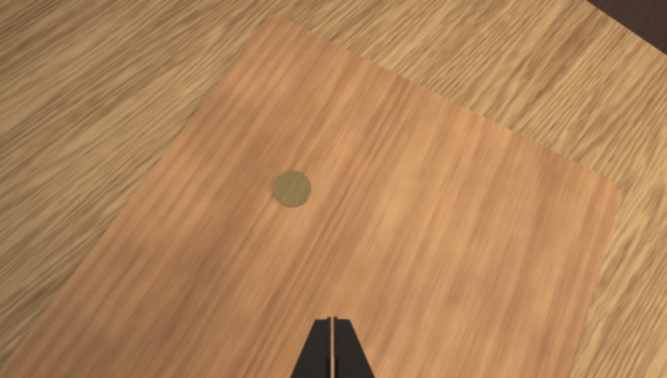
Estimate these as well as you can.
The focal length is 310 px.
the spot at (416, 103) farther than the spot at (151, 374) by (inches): 2
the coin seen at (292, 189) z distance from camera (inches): 8
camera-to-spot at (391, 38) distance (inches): 9
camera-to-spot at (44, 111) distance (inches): 8
